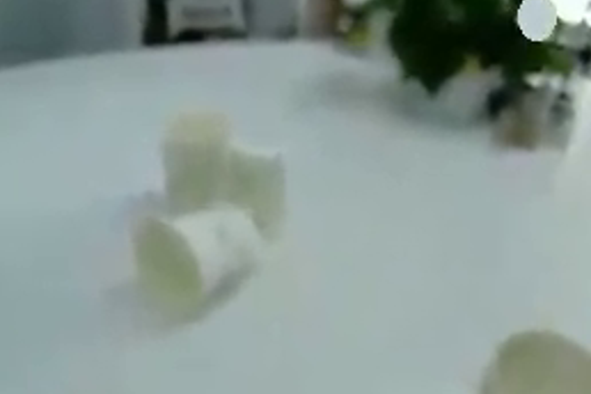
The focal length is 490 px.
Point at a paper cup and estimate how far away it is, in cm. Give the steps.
Pixel: (200, 253)
Endpoints: (191, 213), (206, 301)
Size in the image = √((206 − 191)² + (301 − 213)²) = 89 px
Real size ≈ 6.7 cm
Depth = focal length × real size / size in the image = 490 × 6.7 / 89 = 36.9 cm
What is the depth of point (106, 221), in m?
0.44
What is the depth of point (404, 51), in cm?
83.6
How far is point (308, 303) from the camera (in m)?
0.39
